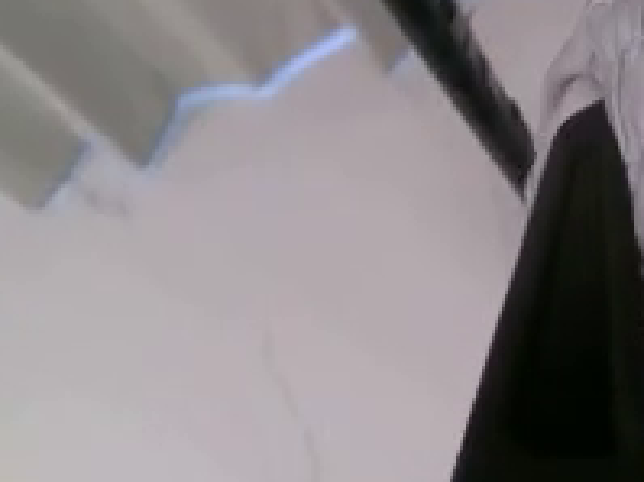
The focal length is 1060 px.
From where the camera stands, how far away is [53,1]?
55.07 inches

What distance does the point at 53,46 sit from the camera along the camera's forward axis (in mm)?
1418

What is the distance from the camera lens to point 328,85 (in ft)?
4.89

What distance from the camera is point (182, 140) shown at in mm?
1571

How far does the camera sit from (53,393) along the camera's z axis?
4.767 feet

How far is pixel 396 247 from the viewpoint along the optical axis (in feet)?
4.26

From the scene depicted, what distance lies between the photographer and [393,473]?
1.16 meters

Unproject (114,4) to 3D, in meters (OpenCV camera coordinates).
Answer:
(-0.261, -0.309, 1.436)

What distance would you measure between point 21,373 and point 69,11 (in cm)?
47.5

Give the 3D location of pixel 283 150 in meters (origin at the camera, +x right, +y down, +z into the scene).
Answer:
(-0.046, -0.123, 1.467)

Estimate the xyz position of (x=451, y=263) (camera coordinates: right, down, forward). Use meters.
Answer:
(0.155, 0.028, 1.248)

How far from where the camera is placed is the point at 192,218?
1.49m

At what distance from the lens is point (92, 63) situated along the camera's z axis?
4.815 ft
